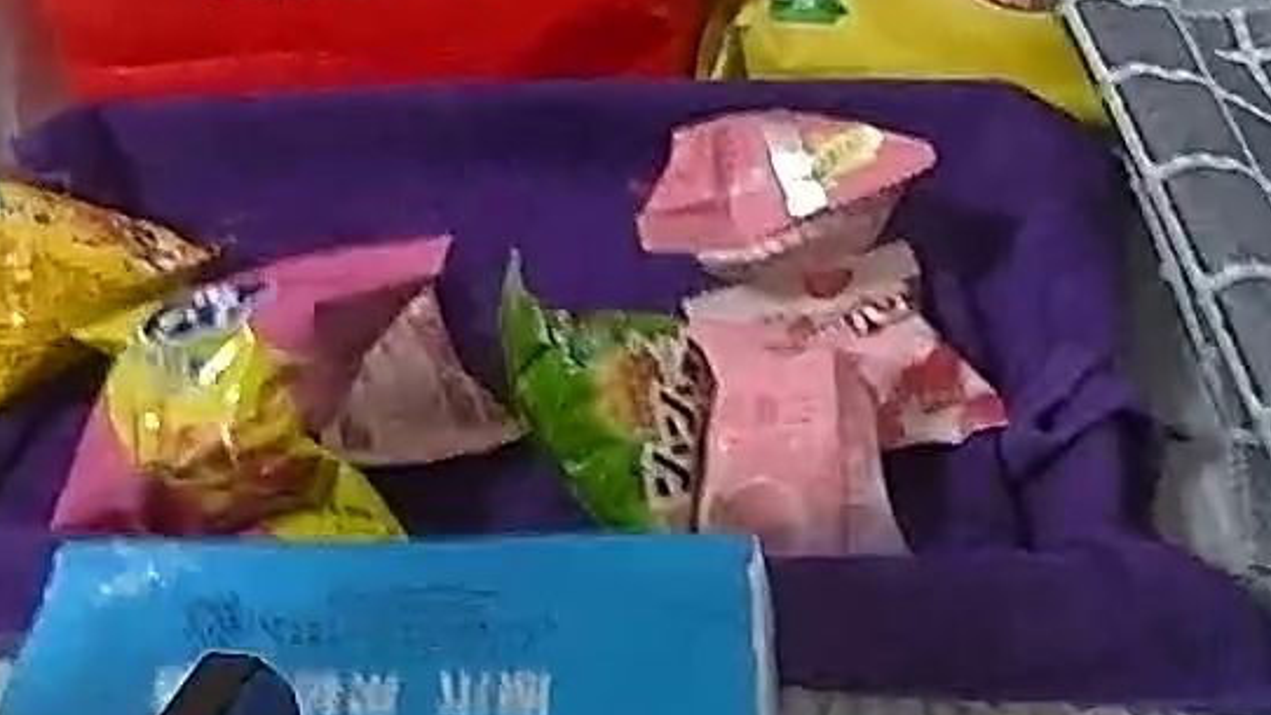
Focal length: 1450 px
**Question:** If the robot was trying to centre the purple cloth at pixel (1030, 584), did its aim overshoot to the left?
**Answer:** yes

**Question:** To push the purple cloth at pixel (1030, 584) off the nearer of the photo's left and right edges, which side of it do I poke, right or left?
**Answer:** left

